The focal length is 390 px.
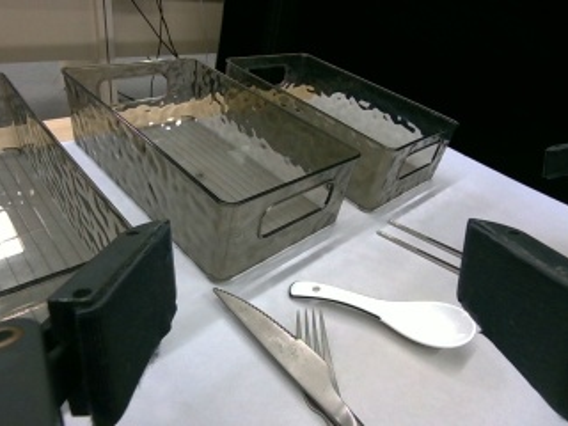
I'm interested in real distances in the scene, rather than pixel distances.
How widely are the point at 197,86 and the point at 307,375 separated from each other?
0.371m

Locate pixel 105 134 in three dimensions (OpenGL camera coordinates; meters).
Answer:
(-0.159, 0.071, -0.344)

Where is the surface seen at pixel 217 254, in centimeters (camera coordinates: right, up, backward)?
(-4.7, -3.0, -27.4)

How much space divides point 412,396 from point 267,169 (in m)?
0.271

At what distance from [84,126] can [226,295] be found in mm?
234

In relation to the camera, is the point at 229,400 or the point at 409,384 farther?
the point at 409,384

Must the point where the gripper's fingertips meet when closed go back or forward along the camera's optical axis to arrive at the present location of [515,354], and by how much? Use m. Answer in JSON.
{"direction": "back", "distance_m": 0.036}

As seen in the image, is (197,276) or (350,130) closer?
(197,276)

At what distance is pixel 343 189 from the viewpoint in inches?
13.74

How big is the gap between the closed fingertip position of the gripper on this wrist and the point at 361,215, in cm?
29.4

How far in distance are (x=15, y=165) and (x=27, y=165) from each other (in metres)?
0.011

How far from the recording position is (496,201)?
18.75 inches

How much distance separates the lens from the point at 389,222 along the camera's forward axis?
398mm

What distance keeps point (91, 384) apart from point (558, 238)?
1.664 ft

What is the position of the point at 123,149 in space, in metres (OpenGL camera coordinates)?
(-0.136, 0.053, -0.327)

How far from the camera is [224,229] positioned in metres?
0.260

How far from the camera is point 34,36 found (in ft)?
3.752

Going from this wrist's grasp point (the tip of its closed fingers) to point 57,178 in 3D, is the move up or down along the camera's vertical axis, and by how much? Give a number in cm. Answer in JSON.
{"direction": "up", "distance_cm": 3.4}

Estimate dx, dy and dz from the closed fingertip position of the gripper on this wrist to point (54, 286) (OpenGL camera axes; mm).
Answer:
(-117, -27, -65)

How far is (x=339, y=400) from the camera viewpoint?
230mm

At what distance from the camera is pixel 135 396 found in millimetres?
216

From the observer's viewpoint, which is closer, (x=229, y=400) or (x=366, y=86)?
(x=229, y=400)

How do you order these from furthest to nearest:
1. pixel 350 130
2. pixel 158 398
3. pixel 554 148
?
pixel 350 130, pixel 554 148, pixel 158 398

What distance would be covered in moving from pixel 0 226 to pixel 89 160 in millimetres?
116

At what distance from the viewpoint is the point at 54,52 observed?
1199 millimetres

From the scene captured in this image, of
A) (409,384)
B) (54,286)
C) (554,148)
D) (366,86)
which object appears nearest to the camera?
(54,286)

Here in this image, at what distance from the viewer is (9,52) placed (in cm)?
113.1
